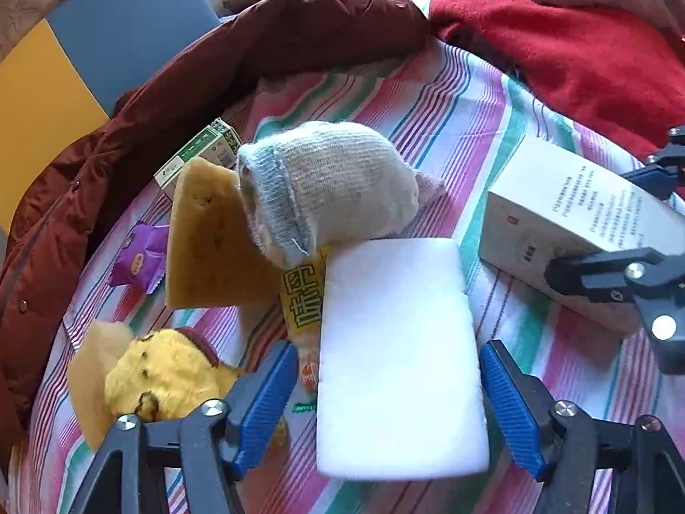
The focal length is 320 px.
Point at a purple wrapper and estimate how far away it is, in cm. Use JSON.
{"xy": [138, 261], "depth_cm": 15.9}
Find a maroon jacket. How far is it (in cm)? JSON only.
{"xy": [291, 46], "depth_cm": 24.9}
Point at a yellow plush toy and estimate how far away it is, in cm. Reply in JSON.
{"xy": [162, 378], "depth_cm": 8.7}
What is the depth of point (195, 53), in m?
0.199
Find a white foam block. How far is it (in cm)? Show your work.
Pixel: (400, 362)
Edges: (319, 361), (478, 358)
Span in the image = sqrt((478 - 319)^2 + (361 - 358)^2) = 159 px
Physical span ≈ 5.7 cm
Depth = focal length * physical span / span in the image = 320 * 5.7 / 159 = 11.5 cm
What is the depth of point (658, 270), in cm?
7.4
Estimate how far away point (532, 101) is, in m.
0.199
